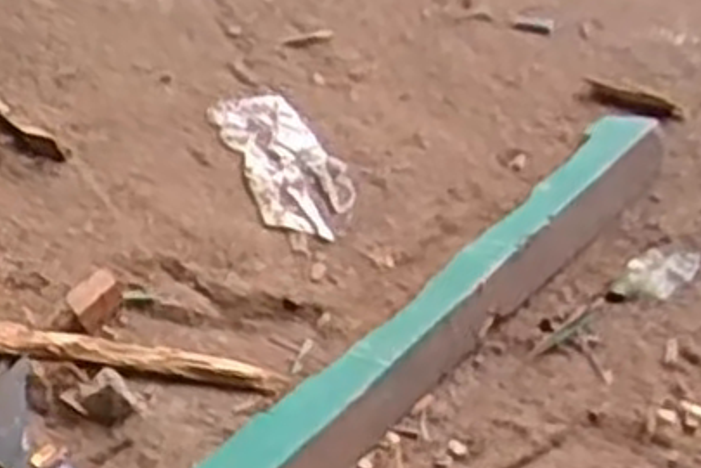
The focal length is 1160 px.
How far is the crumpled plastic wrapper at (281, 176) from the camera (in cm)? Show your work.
Edges: (254, 95), (331, 242)
Physical span ~ 11.2 cm
Span in the image = sqrt((331 - 254)**2 + (242 - 95)**2) = 166 px
Distance = focal length * physical span / span in the image = 1160 * 11.2 / 166 = 78.3 cm
